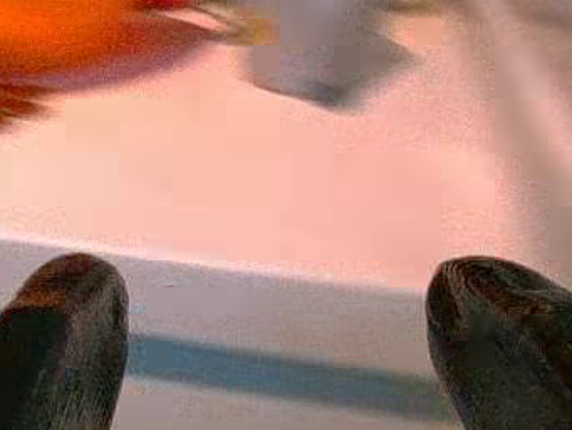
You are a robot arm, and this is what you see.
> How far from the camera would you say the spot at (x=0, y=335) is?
In camera coordinates, the spot at (x=0, y=335) has a depth of 0.072 meters.
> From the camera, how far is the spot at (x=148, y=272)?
Measured from the camera, the spot at (x=148, y=272) is 0.217 meters away.
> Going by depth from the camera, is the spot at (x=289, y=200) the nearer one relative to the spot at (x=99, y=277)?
Nope.
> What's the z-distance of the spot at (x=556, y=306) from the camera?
Relative to the camera, the spot at (x=556, y=306) sits at a depth of 0.080 meters.
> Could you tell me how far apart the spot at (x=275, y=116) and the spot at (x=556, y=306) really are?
In the real scene, the spot at (x=275, y=116) and the spot at (x=556, y=306) are separated by 0.256 meters, point to point.
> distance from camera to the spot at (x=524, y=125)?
Relative to the camera, the spot at (x=524, y=125) sits at a depth of 0.266 meters.
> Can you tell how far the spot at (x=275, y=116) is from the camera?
Seen from the camera, the spot at (x=275, y=116) lies at a depth of 0.326 meters.
